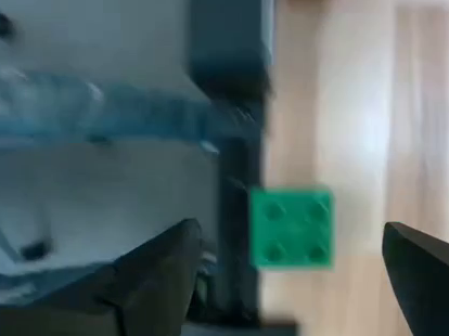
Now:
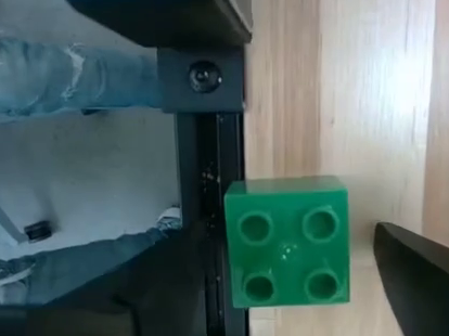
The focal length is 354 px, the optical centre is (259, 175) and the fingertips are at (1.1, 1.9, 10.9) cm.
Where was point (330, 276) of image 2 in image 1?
[320, 248]
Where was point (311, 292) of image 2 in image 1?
[308, 257]
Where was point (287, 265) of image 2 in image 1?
[293, 238]
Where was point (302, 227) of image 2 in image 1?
[303, 214]
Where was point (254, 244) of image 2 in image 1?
[271, 222]
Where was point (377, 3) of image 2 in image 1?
[356, 71]
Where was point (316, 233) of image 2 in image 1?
[312, 218]
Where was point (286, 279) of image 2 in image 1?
[292, 248]
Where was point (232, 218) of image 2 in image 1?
[257, 205]
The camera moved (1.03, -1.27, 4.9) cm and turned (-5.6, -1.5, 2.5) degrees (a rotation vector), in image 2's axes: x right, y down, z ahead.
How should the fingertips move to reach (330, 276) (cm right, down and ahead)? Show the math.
Match in image 1: (320, 248)
Lens distortion: small
Corrected for the turn = (320, 248) rotated by (5.6, 1.5, -2.5) degrees = (331, 210)
Shift in y = 210 − 276 = -66 px
Pixels from centre = 210 − 175 = 35 px
Depth = (focal length × move down − pixels from centre × move ahead) / shift = (354 × (-1.27) − 35 × 4.9) / (-66) = (-449.58 − 171.5) / (-66) = -621.08 / (-66) = 9.4 cm
Right of the camera = (x − centre x) × depth / focal length = (330 − 259) × 9.4 / 354 = 1.9 cm
Down from the camera = (y − centre y) × depth / focal length = (276 − 175) × 9.4 / 354 = 2.7 cm
Offset = (right, down, depth) − fingertips = (1.9, 2.7, 9.4) − (1.1, 1.9, 10.9) = (0.8, 0.8, -1.5) cm
Between the fingers? yes
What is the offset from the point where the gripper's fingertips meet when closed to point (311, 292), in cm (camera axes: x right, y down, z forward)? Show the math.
Match in image 1: (308, 257)
Lens distortion: small
Corrected for the turn = (308, 257) rotated by (5.6, 1.5, -2.5) degrees = (319, 219)
Shift in y = 219 − 292 = -73 px
Pixels from centre = 219 − 175 = 44 px
Depth = (focal length × move down − pixels from centre × move ahead) / shift = (354 × (-1.27) − 44 × 4.9) / (-73) = (-449.58 − 215.6) / (-73) = -665.18 / (-73) = 9.1 cm
Right of the camera = (x − centre x) × depth / focal length = (311 − 259) × 9.1 / 354 = 1.3 cm
Down from the camera = (y − centre y) × depth / focal length = (292 − 175) × 9.1 / 354 = 3.0 cm
Offset = (right, down, depth) − fingertips = (1.3, 3.0, 9.1) − (1.1, 1.9, 10.9) = (0.2, 1.1, -1.8) cm
Between the fingers? yes
